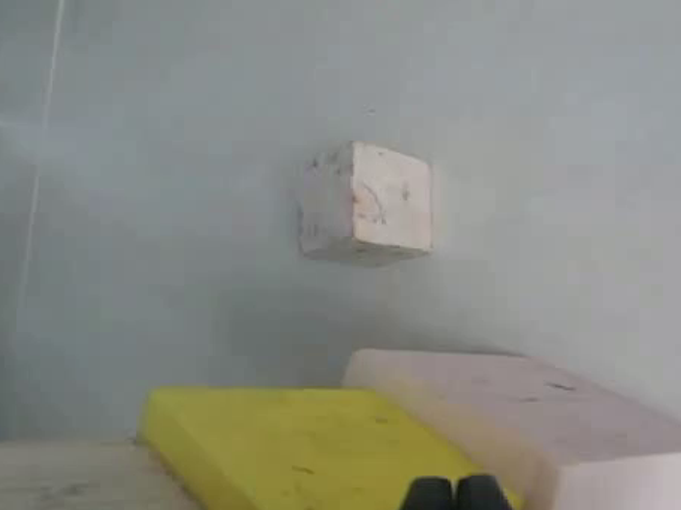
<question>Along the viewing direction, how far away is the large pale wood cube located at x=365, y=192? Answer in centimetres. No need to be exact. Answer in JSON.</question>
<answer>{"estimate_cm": 29}</answer>
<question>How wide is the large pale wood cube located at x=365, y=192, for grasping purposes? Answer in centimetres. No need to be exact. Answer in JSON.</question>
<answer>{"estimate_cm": 5}</answer>
